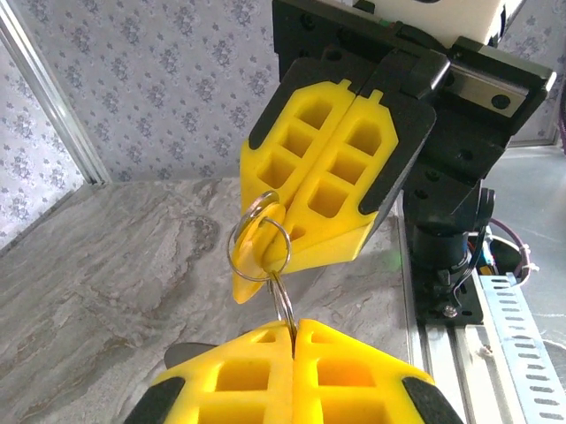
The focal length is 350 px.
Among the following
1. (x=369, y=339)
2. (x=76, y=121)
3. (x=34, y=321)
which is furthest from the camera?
(x=76, y=121)

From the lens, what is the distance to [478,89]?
12.0cm

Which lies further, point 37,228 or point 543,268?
point 37,228

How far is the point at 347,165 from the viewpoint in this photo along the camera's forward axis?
0.363ft

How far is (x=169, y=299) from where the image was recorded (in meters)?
0.481

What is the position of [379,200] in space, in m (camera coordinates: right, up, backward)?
(0.028, 0.004, -0.104)

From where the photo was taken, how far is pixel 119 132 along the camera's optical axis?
0.815 m

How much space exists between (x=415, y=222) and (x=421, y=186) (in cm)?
25.2

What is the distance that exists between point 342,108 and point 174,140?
0.754 meters

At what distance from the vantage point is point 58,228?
2.243 feet

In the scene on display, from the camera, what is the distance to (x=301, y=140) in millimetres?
116

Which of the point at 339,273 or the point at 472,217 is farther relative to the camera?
the point at 339,273

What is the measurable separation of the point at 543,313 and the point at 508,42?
0.439 metres

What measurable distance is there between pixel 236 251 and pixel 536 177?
0.620 metres

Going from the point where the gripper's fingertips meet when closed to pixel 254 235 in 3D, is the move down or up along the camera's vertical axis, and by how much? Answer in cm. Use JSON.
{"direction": "up", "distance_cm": 2.8}

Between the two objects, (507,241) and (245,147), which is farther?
(507,241)

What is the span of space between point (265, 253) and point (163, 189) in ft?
2.235

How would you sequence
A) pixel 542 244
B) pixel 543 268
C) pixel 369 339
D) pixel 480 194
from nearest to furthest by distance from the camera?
pixel 480 194
pixel 369 339
pixel 543 268
pixel 542 244

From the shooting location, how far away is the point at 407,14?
0.414 feet

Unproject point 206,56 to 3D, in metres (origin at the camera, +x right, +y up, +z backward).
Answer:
(-0.157, 0.303, -0.670)

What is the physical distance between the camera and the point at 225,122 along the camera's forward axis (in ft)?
2.456

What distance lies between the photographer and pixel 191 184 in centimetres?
73.5

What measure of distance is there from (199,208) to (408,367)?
2.021 ft

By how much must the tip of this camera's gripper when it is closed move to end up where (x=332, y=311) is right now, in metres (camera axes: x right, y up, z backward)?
(0.054, -0.085, -0.328)

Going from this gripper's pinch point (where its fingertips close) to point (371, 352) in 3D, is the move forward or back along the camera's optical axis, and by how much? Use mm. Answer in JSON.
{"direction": "back", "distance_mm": 20}

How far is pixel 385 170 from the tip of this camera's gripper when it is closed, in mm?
57

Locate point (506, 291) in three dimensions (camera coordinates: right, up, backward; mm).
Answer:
(256, -93, -402)
